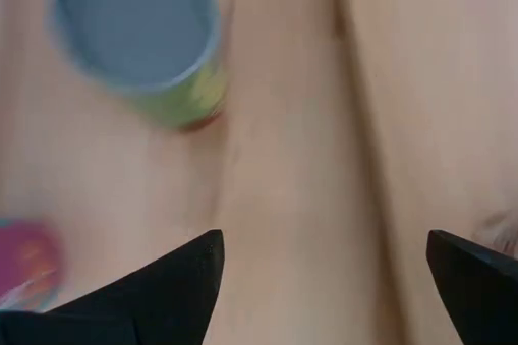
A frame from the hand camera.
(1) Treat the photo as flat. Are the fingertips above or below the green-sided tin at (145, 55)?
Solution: below
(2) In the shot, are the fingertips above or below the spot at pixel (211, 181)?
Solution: below
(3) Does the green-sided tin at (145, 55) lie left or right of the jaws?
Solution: left
